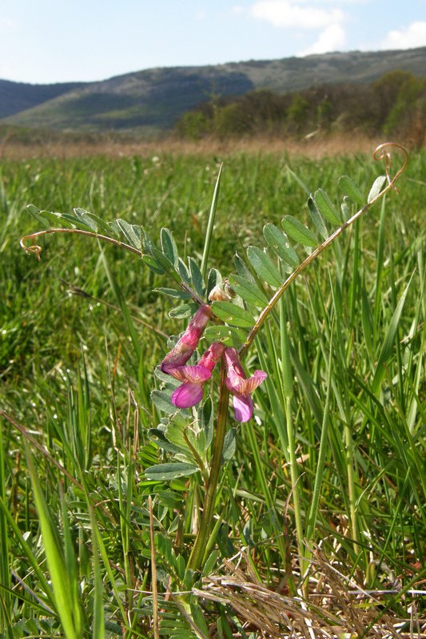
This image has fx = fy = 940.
**Question:** Tell me how far into the scene the flower cluster at 206,368 sits, measured from the camera.
**Answer:** 248 millimeters

**Question:** Longest visible extent of the pink flower at 240,385?
**Answer:** 19 millimeters

**Question:** What's the vetch plant at 228,347's width?
**Answer:** 110 millimeters

**Question:** What's the actual width across the pink flower at 240,385?
**Answer:** 11 millimeters

**Question:** What's the distance from my viewpoint to the pink flower at 240,385?
**Answer:** 247 millimeters

**Question:** Tell me how long the green leaflet at 170,471 is, end to end.
**Answer:** 15 millimeters

**Question:** Hey, how wide's the flower cluster at 206,368?
**Answer:** 27 millimeters

